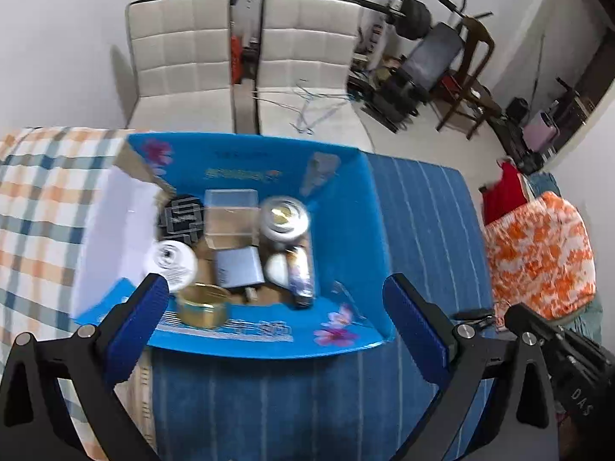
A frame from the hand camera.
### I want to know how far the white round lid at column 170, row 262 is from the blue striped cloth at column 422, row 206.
455mm

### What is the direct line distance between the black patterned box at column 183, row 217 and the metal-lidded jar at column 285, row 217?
142mm

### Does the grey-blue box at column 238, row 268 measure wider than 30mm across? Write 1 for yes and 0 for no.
1

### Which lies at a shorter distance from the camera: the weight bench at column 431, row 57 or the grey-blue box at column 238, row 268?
The grey-blue box

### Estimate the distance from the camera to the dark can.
325mm

